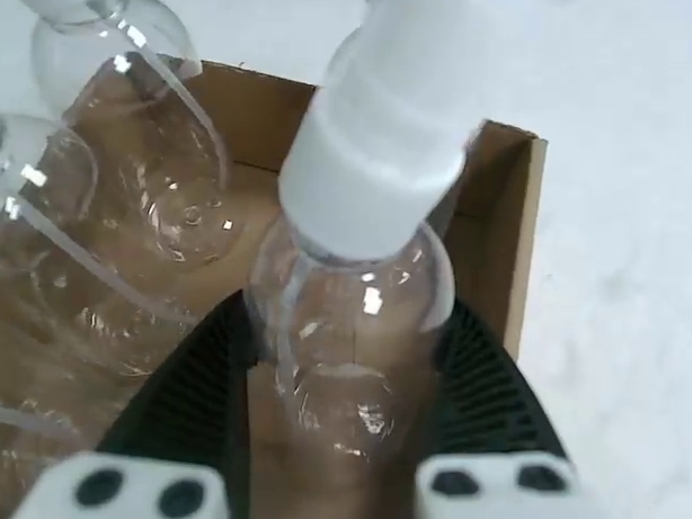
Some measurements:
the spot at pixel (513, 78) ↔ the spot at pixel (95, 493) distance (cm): 23.9
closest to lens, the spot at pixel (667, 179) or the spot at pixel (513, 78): spot at pixel (667, 179)
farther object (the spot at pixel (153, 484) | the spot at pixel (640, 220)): spot at pixel (640, 220)
